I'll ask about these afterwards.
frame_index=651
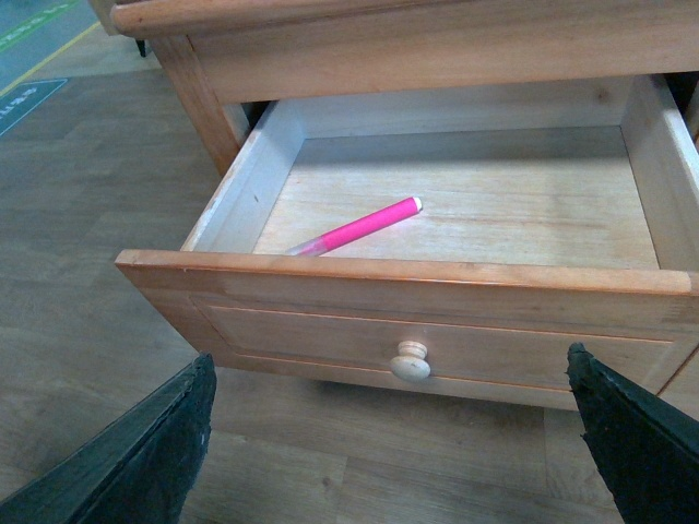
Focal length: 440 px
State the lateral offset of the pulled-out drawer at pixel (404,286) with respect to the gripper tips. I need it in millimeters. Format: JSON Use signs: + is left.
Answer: {"left_mm": -20}
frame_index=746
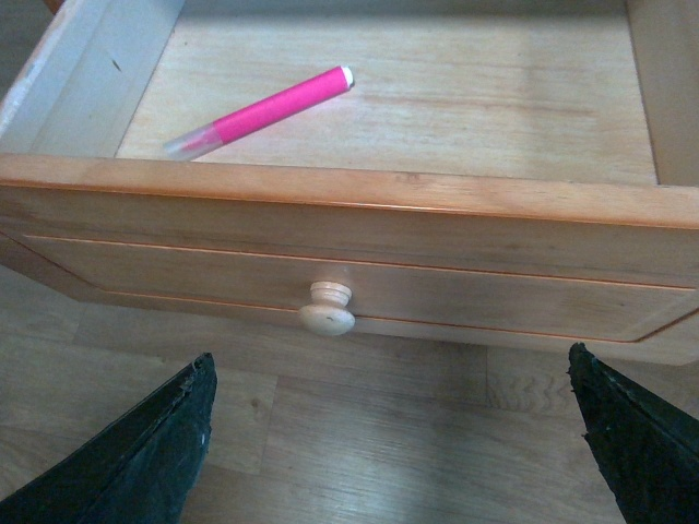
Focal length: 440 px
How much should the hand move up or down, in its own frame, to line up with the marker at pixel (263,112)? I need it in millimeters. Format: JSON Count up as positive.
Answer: {"up_mm": 15}
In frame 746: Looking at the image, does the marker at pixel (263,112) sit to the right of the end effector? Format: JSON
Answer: {"result": false}
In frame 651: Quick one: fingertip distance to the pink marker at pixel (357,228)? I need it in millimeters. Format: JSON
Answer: {"result_mm": 297}
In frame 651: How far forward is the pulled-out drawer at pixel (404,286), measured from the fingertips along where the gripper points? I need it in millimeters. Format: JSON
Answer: {"result_mm": 113}
